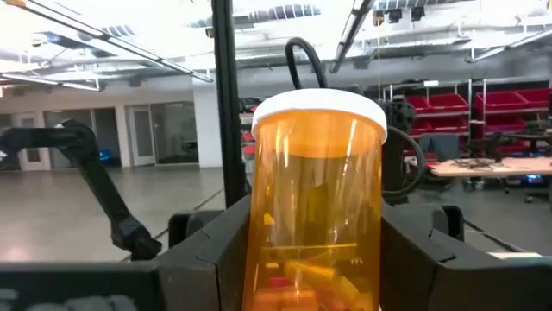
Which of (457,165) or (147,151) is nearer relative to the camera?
(457,165)

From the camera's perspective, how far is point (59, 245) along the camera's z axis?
2765 millimetres

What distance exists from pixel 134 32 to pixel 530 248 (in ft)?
15.428

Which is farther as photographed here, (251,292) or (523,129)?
(523,129)

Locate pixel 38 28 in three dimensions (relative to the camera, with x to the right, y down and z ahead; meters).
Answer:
(-2.885, -1.564, 3.347)

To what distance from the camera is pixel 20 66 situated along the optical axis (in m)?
4.242

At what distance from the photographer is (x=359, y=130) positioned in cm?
8.1

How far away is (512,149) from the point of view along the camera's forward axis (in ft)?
11.449

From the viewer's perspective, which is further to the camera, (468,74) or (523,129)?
(468,74)

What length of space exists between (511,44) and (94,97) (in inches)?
267.35

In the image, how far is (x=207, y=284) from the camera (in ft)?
0.177

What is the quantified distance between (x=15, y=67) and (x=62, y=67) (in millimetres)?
585

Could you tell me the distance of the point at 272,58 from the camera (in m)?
4.543

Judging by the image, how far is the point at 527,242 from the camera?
2371 mm

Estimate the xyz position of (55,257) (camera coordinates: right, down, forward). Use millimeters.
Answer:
(-2035, 921, 2540)

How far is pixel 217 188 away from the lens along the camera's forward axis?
14.079 ft

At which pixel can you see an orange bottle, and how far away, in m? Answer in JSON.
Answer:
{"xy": [315, 215], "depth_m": 0.076}

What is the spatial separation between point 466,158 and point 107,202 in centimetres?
300.2
